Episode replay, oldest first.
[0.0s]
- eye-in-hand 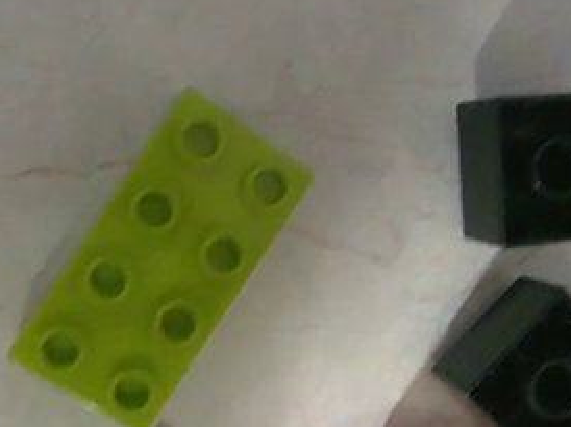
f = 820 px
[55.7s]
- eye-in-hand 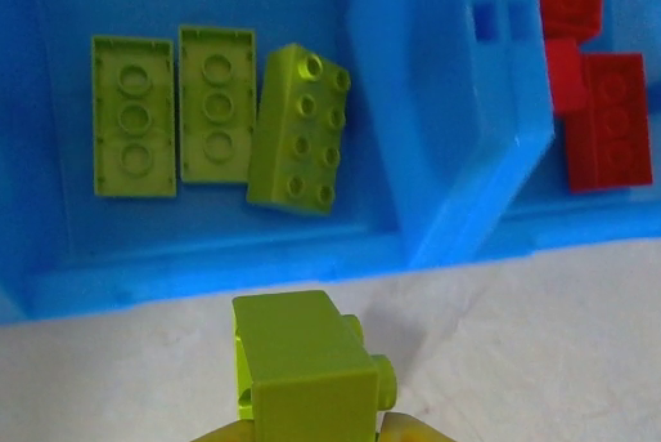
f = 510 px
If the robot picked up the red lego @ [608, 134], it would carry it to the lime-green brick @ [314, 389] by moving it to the left in the frame.
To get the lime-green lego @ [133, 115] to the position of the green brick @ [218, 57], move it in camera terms 3.3 cm right, 2.6 cm up and 0.6 cm forward.
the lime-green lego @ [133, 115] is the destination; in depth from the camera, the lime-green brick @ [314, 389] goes farther
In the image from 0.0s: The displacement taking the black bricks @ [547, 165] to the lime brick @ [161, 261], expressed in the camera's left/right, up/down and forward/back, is 8.0 cm left, 2.0 cm down and 1.3 cm back.
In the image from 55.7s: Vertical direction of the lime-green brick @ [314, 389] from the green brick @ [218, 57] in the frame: down
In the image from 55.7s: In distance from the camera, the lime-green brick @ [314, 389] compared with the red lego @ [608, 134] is closer.
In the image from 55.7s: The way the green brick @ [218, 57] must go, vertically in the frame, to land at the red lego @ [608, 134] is down.
